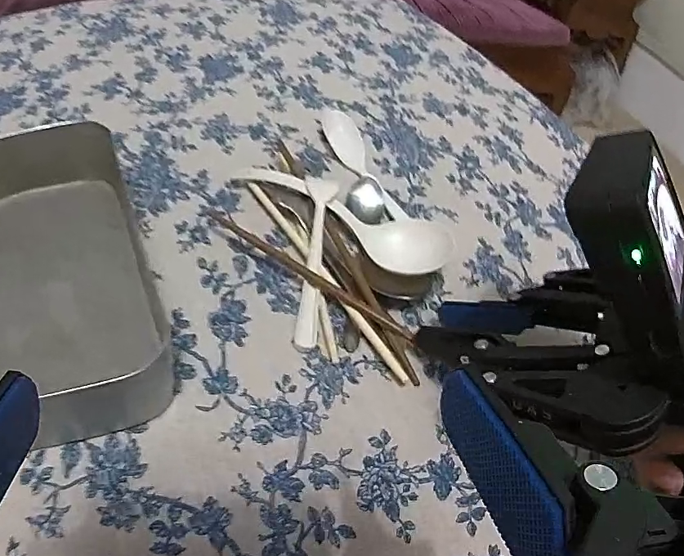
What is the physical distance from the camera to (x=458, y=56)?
23.98 inches

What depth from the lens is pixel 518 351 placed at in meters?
0.224

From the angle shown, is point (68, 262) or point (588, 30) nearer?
point (68, 262)

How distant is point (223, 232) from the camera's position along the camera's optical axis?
13.24 inches

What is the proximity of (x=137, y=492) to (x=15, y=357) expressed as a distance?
0.354ft

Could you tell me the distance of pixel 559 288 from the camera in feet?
0.866

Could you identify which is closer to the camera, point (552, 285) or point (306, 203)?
point (552, 285)

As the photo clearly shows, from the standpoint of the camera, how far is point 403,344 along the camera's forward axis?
305 mm

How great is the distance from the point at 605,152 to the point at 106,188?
0.324 metres

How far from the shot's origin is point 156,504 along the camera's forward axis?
215 millimetres

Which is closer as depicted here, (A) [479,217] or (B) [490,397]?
(B) [490,397]

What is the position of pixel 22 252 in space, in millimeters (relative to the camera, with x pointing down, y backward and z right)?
(-14, -285, -211)

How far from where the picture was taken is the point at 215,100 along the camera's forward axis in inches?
17.36

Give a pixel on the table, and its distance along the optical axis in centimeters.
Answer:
(243,494), 22.9 centimeters

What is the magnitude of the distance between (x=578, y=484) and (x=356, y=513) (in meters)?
0.179

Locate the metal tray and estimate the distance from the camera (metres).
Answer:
(46, 265), 0.284 metres

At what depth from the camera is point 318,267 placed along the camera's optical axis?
321mm

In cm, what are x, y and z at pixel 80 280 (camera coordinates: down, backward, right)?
(0.4, -28.4, -16.2)

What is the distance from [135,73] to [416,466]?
0.446 metres
